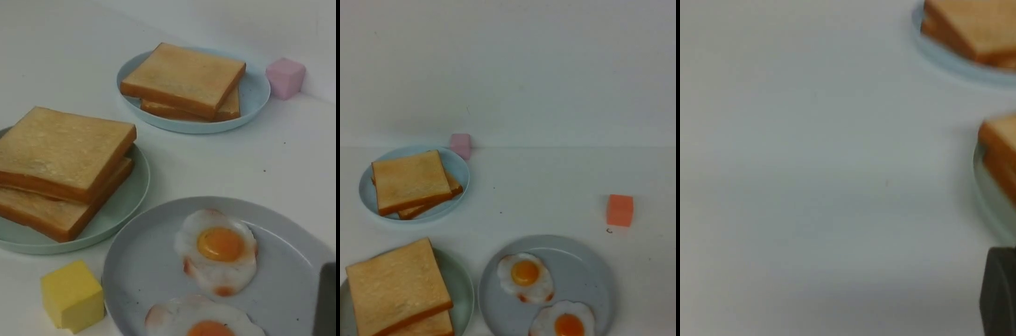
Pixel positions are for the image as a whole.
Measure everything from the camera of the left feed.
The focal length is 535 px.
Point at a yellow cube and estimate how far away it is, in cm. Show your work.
Location: (72, 295)
Edge pixels: (58, 269), (87, 327)
Apparent span = √((87 - 58)² + (327 - 269)²) = 65 px
Real span ≈ 4.7 cm
Depth = focal length × real span / apparent span = 535 × 4.7 / 65 = 38.7 cm
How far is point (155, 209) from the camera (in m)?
0.473
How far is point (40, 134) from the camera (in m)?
0.517
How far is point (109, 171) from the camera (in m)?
0.489
